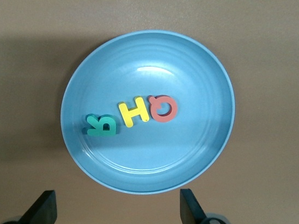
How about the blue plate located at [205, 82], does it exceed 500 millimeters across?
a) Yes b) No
b) No
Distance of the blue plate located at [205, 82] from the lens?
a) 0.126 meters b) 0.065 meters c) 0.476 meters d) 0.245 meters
d) 0.245 meters
